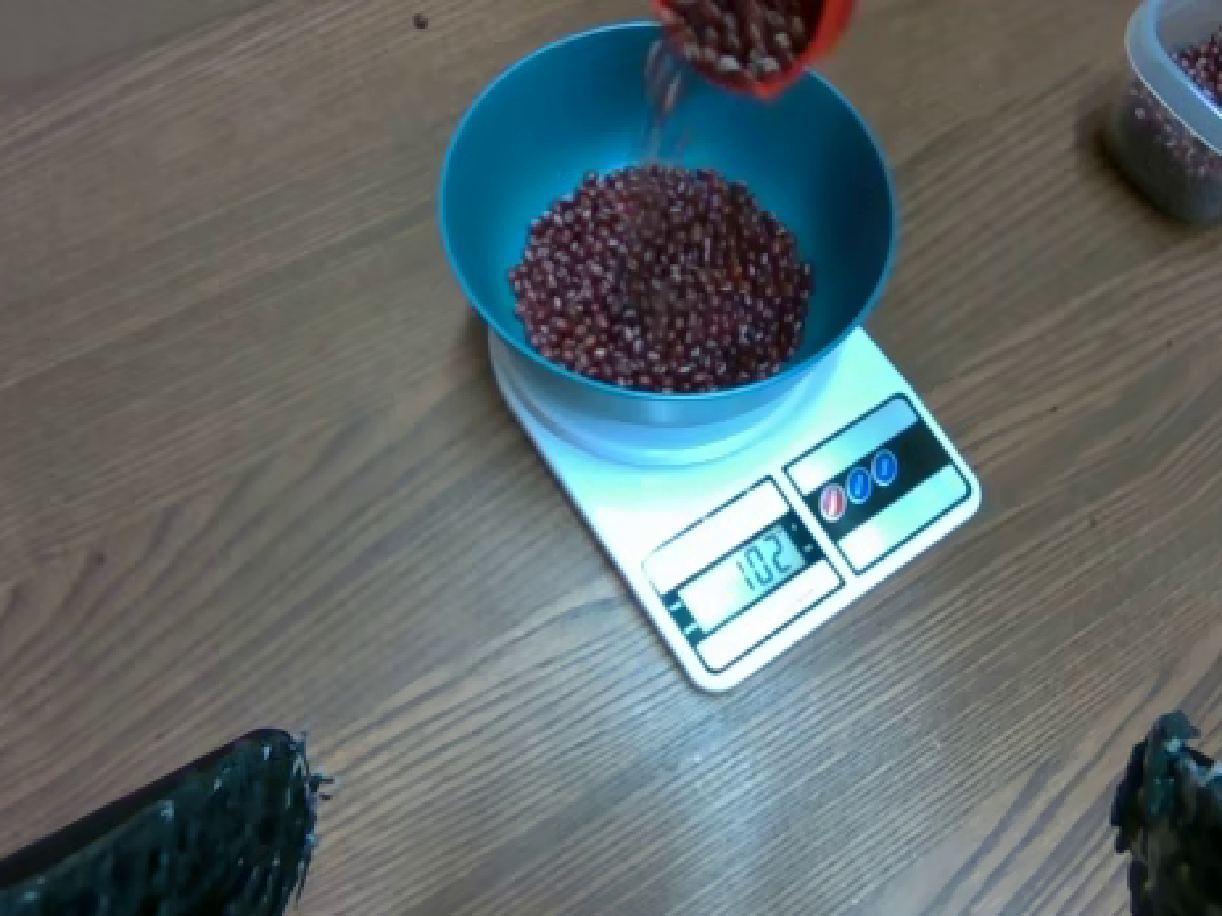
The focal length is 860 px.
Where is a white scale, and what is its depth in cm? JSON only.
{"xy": [758, 513], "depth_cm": 35.6}
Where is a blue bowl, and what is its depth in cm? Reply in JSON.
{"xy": [552, 128], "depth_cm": 35.2}
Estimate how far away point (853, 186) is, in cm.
34.4
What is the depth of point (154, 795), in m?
0.07
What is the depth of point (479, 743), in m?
0.33
